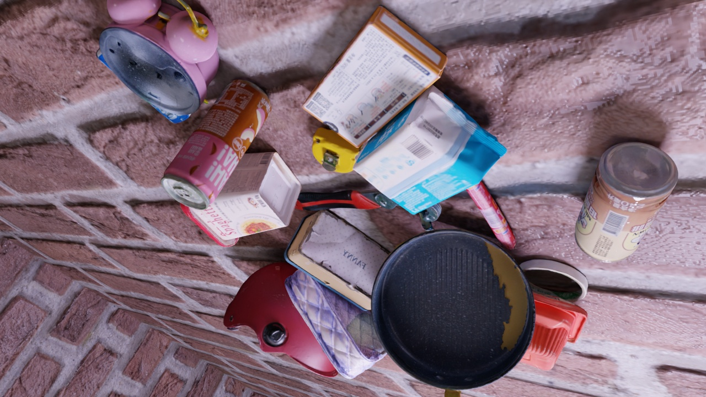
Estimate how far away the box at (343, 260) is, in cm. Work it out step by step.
Opposite edges: (284, 251), (371, 307)
Physical size across the line of sight: about 15.6 cm
Apparent size = sqrt((371 - 284)^2 + (307 - 251)^2) = 103 px
Focal length: about 510 px
Depth = focal length * physical size / apparent size = 510 * 15.6 / 103 = 77.2 cm
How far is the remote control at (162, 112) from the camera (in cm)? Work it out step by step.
Opposite edges: (95, 53), (186, 120)
Physical size across the line of sight: about 13.9 cm
Apparent size = sqrt((186 - 95)^2 + (120 - 53)^2) = 113 px
Depth = focal length * physical size / apparent size = 510 * 13.9 / 113 = 62.7 cm
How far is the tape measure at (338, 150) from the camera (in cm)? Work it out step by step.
Opposite edges: (312, 138), (353, 166)
Physical size across the line of sight: about 5.7 cm
Apparent size = sqrt((353 - 312)^2 + (166 - 138)^2) = 50 px
Depth = focal length * physical size / apparent size = 510 * 5.7 / 50 = 58.1 cm
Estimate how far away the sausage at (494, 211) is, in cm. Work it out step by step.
Opposite edges: (473, 185), (513, 248)
Physical size across the line of sight: about 8.3 cm
Apparent size = sqrt((513 - 473)^2 + (248 - 185)^2) = 75 px
Depth = focal length * physical size / apparent size = 510 * 8.3 / 75 = 56.4 cm
